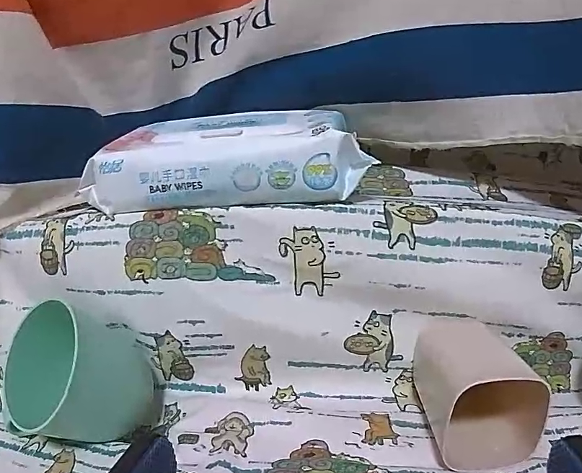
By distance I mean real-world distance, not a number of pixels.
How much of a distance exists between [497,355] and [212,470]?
0.648ft

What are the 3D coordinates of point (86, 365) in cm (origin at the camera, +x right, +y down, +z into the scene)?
(-12.9, 7.3, 24.4)

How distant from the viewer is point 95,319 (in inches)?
11.40

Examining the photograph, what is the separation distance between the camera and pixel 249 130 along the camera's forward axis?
12.70 inches

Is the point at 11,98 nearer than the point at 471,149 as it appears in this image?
Yes

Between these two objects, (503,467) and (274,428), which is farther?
(274,428)

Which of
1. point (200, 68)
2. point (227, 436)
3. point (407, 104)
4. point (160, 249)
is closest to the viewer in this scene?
point (227, 436)

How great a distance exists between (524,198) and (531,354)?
151 mm

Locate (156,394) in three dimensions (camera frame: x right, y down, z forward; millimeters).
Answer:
(-111, 121, 328)

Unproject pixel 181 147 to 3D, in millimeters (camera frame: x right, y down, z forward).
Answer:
(-79, -65, 309)

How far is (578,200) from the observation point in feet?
1.258

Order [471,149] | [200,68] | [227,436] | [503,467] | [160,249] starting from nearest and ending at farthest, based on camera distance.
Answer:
1. [503,467]
2. [227,436]
3. [160,249]
4. [200,68]
5. [471,149]

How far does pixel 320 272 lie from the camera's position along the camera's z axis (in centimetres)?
31.5

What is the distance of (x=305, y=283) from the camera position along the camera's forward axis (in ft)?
1.048

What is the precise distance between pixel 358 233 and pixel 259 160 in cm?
8.5

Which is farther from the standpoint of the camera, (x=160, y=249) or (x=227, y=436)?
(x=160, y=249)

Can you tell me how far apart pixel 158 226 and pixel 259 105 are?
0.505 feet

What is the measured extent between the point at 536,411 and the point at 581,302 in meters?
0.122

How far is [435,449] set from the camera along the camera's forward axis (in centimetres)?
25.5

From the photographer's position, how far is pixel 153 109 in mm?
406

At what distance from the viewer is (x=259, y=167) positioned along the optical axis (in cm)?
30.5

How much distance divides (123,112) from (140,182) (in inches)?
5.10

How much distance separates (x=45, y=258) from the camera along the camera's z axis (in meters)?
0.317
